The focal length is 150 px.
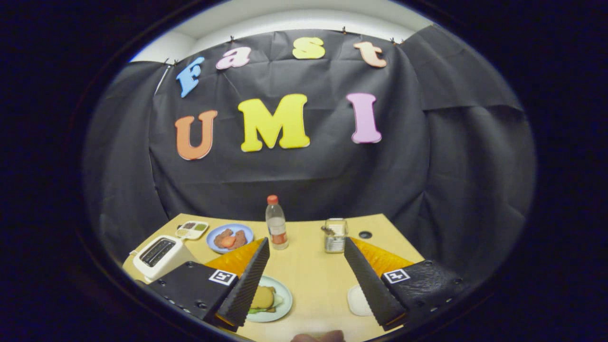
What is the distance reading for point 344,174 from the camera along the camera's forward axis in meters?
0.77

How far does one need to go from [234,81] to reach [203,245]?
0.96 metres

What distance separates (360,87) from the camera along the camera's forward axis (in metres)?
0.66

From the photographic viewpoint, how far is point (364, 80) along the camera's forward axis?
25.33 inches

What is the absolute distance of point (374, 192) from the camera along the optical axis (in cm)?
79.9

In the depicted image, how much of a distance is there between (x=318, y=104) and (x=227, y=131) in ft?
1.66

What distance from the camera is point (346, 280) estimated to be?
304 millimetres

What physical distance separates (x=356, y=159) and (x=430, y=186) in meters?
0.52

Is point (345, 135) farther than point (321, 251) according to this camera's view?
Yes

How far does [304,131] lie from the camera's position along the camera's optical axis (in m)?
0.72

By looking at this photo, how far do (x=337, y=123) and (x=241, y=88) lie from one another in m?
0.57

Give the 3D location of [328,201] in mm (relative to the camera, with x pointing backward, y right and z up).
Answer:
(-800, 106, -167)

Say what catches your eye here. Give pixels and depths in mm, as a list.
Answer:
- bench [314, 280]: 319 mm

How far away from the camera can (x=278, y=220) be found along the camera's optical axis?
448mm

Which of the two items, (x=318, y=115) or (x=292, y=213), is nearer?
(x=318, y=115)

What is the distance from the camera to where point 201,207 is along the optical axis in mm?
766

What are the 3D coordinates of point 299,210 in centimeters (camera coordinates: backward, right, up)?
(-80.0, -5.1, -22.0)
